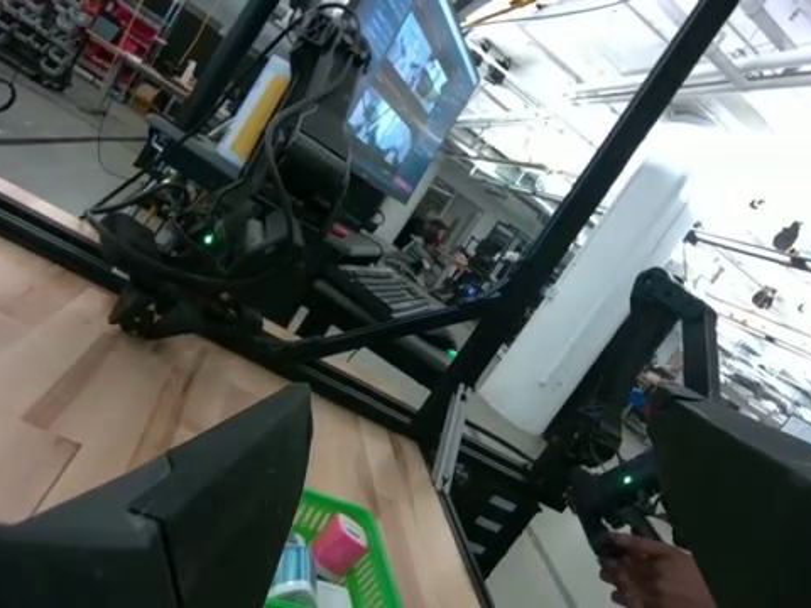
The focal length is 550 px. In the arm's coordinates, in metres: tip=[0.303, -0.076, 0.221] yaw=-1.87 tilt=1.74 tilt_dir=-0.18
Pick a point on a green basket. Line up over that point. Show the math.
Green basket: at (369, 580)
Where the gripper would land: below the image
Error right in the image ≈ 0.066 m
Error up in the image ≈ 0.238 m
Image right, in the arm's axes = (cos(yaw), sin(yaw)) = (cos(-1.87), sin(-1.87)) = (-0.295, -0.956)
Image up, in the arm's axes = (-sin(yaw), cos(yaw)) = (0.956, -0.295)
Move = error right × image right + error up × image up = 0.066 × (-0.295, -0.956) + 0.238 × (0.956, -0.295) = (0.208, -0.133) m
New position = tip + move = (0.303, -0.076) + (0.208, -0.133) = (0.511, -0.209) m
Length of the move = √(0.208² + (-0.133)²) = 0.247 m
Already lined up (within 0.02 m)? 0.247 ≥ 0.02, so no
